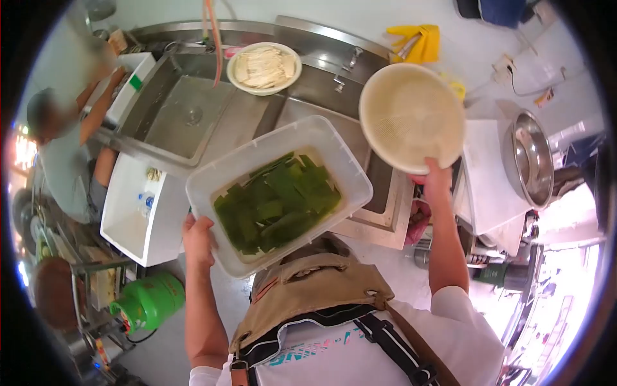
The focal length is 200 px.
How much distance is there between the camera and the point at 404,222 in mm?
627

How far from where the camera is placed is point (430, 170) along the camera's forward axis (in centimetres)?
37.1

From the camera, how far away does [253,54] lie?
0.555 meters

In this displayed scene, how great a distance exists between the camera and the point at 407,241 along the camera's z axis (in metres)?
1.197

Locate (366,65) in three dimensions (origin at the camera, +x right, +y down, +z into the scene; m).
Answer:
(0.230, -0.498, 0.669)

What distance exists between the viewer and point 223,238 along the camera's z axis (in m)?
0.433

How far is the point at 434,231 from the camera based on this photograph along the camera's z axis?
0.360 meters

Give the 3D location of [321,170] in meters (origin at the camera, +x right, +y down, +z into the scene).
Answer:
(0.035, -0.051, 0.589)

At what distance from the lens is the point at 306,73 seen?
79.7cm

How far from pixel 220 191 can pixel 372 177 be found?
0.608m

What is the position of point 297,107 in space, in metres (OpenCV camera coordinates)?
(-0.061, -0.416, 0.974)

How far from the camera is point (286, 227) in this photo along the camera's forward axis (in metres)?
0.519

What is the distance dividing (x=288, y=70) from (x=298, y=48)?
21.3 cm

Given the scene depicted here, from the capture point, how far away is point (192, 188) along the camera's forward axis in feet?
1.184
